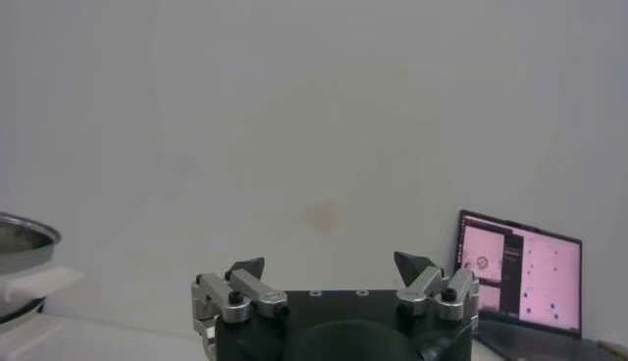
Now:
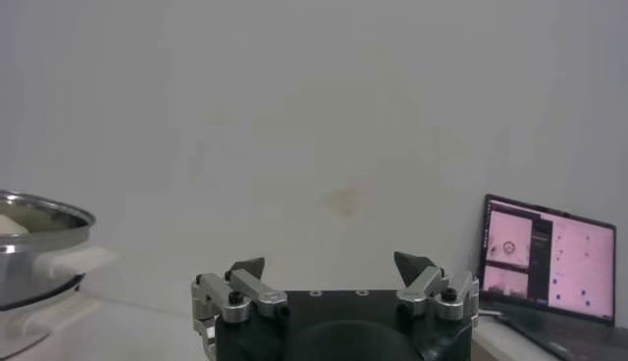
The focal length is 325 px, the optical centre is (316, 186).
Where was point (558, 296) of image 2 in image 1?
[529, 310]
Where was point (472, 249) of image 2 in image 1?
[447, 264]
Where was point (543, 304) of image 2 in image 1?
[514, 318]
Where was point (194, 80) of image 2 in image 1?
[172, 93]
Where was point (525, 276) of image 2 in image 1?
[497, 290]
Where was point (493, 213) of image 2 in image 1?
[467, 228]
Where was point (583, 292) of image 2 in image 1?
[552, 306]
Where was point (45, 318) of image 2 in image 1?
out of view
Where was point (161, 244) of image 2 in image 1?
[134, 259]
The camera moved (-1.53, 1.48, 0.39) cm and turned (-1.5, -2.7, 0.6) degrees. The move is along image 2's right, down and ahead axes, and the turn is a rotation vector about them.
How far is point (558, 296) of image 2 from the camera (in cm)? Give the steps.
In image 1: (529, 310)
Lens distortion: small
Without the rotation = (529, 310) rotated by (1.5, 2.7, -0.6) degrees = (551, 302)
Parallax in x = 551 - 558 = -7 px, too small to triangulate
Depth ~ 73.6 cm
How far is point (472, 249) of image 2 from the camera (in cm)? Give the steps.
In image 1: (447, 264)
Lens distortion: small
Without the rotation = (447, 264) rotated by (1.5, 2.7, -0.6) degrees = (465, 255)
Parallax in x = 465 - 472 = -7 px, too small to triangulate
Depth ~ 75.8 cm
